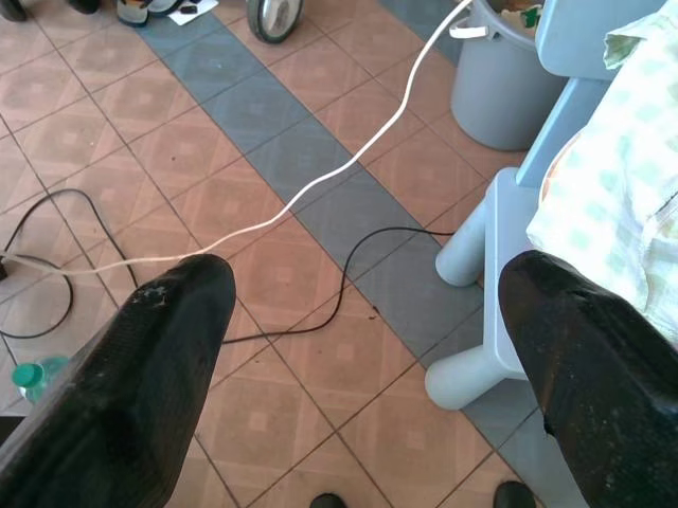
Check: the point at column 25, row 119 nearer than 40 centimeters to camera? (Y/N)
N
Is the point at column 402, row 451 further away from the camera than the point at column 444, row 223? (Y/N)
N
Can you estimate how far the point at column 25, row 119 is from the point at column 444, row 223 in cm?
About 98.7 centimeters, straight-line.
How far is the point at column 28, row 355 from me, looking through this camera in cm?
The camera is 79.7 centimeters from the point at column 28, row 355.
